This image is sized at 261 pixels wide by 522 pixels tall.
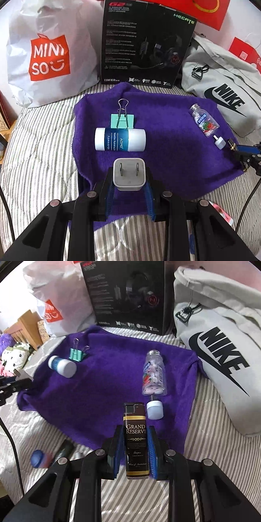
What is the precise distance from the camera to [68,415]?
0.663 ft

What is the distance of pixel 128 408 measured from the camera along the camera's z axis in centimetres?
12.6

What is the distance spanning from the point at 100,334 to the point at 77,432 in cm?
21.6

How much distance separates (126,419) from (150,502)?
13.2 cm

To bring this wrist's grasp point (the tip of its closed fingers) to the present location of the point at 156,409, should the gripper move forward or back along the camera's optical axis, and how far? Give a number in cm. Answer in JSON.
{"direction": "forward", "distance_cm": 4.0}

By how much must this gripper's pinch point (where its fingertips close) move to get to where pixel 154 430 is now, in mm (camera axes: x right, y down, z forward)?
(14, -9, -23)

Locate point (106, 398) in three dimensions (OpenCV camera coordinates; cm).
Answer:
(-4.2, 1.1, 21.0)

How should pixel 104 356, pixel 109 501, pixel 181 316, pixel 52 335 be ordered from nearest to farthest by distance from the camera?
pixel 109 501 → pixel 181 316 → pixel 104 356 → pixel 52 335

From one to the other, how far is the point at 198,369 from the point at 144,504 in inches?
9.60

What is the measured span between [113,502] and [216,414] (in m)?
0.219

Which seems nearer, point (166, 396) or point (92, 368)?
point (166, 396)

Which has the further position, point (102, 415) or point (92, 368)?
point (92, 368)

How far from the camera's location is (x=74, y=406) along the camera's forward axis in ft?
0.690

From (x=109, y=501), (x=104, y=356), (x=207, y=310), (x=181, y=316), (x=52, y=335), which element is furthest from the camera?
(x=52, y=335)

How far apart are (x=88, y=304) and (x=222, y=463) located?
0.489 meters

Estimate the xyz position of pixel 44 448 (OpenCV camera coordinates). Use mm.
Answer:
(-169, 107, 178)

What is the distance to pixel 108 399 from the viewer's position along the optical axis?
0.685 ft

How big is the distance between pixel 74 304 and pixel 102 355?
0.636ft

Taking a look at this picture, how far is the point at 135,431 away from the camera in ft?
0.371

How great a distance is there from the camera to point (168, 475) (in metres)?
0.059

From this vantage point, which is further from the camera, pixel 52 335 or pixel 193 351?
pixel 52 335

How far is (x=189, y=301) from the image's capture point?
0.182m

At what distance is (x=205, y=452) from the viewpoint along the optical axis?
0.477ft

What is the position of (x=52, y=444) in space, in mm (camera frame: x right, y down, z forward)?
(-147, 97, 180)

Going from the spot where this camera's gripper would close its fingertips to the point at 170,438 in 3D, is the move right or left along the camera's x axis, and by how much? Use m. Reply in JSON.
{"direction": "right", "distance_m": 0.046}

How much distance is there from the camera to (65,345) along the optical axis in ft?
0.952

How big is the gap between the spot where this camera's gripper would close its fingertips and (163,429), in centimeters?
6.0
